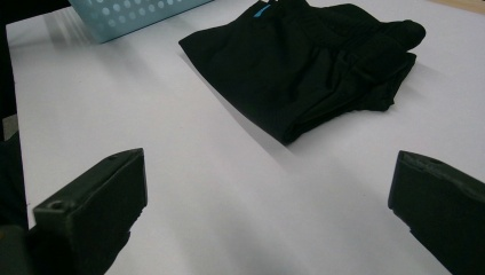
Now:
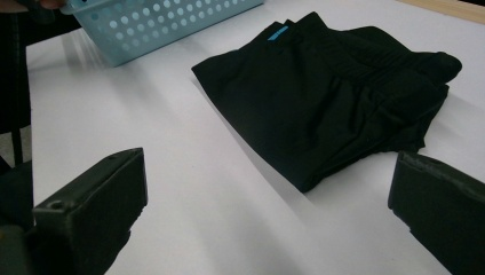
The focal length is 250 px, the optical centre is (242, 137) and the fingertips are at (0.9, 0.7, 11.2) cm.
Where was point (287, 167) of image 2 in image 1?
[270, 120]
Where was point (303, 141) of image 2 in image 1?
[284, 98]
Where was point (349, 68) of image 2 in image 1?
[327, 38]
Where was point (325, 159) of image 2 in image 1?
[304, 111]
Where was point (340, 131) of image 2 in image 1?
[318, 87]
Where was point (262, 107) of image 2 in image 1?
[246, 74]
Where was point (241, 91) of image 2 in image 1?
[227, 60]
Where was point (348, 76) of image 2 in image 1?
[326, 44]
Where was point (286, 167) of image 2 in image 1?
[268, 121]
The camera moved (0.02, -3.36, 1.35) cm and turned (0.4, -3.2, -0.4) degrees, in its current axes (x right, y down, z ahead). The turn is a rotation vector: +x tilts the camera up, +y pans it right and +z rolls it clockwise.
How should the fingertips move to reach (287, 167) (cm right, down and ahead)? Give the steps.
In image 1: (270, 120)
Lens distortion: small
Corrected for the turn = (270, 120) rotated by (-0.4, 3.2, 0.4) degrees = (284, 122)
Parallax in y = 122 - 167 = -45 px
Pixels from centre = 122 - 137 = -15 px
Depth = (focal length × move down - pixels from centre × move ahead) / parallax = (250 × (-3.36) - (-15) × 1.35) / (-45) = (-840 - (-20.25)) / (-45) = -819.75 / (-45) = 18.2 cm
Right of the camera = (x - centre x) × depth / focal length = (287 - 242) × 18.2 / 250 = 3.3 cm
Down from the camera = (y - centre y) × depth / focal length = (167 - 137) × 18.2 / 250 = 2.2 cm
Offset = (right, down, depth) - fingertips = (3.3, 2.2, 18.2) - (0.9, 0.7, 11.2) = (2.4, 1.5, 7.0) cm
Between the fingers? no
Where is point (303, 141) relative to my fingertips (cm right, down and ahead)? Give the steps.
In image 1: (284, 98)
Lens distortion: small
Corrected for the turn = (284, 98) rotated by (-0.4, 3.2, 0.4) degrees = (299, 100)
Parallax in y = 100 - 141 = -41 px
Pixels from centre = 100 - 137 = -37 px
Depth = (focal length × move down - pixels from centre × move ahead) / parallax = (250 × (-3.36) - (-37) × 1.35) / (-41) = (-840 - (-49.95)) / (-41) = -790.05 / (-41) = 19.3 cm
Right of the camera = (x - centre x) × depth / focal length = (303 - 242) × 19.3 / 250 = 4.7 cm
Down from the camera = (y - centre y) × depth / focal length = (141 - 137) × 19.3 / 250 = 0.3 cm
Offset = (right, down, depth) - fingertips = (4.7, 0.3, 19.3) - (0.9, 0.7, 11.2) = (3.8, -0.4, 8.1) cm
Between the fingers? no
